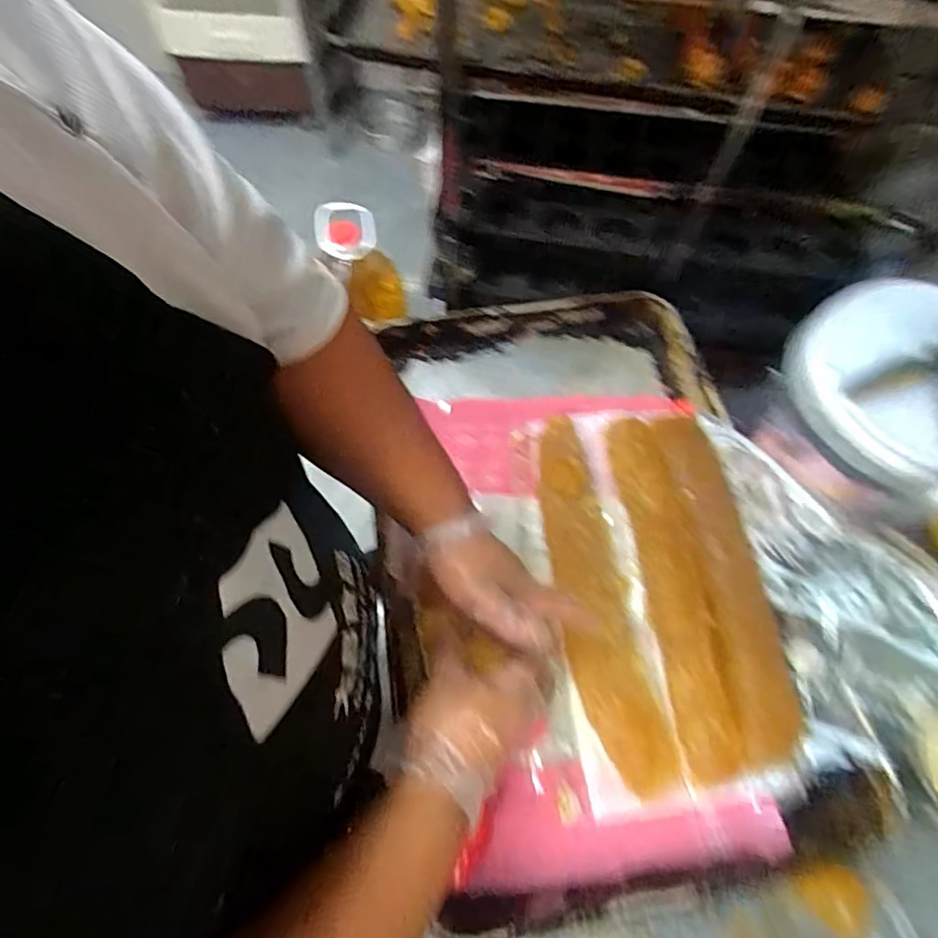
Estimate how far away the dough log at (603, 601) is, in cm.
51.4
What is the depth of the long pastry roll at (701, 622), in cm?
51.4
